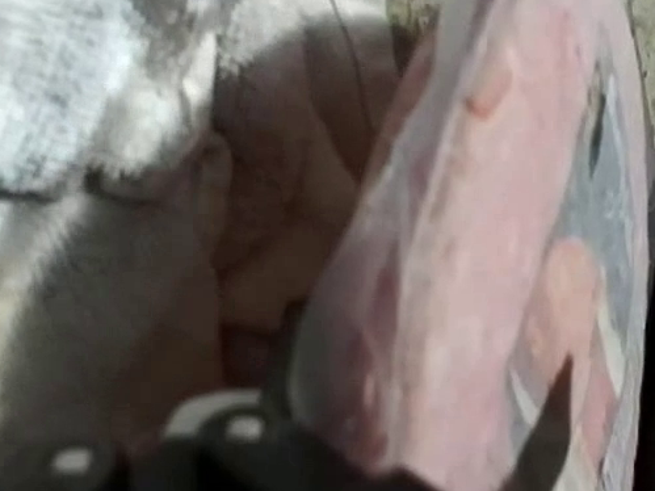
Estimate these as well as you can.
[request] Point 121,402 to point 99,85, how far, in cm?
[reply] Just about 6.1 centimetres.
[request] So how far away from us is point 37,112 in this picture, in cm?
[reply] The depth is 16.5 centimetres.
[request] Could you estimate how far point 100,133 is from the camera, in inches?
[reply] 6.8 inches.
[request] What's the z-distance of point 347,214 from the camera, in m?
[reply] Maybe 0.215 metres.
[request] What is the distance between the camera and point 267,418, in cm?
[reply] I'd estimate 12.0 centimetres.
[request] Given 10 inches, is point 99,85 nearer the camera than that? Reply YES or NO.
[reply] YES
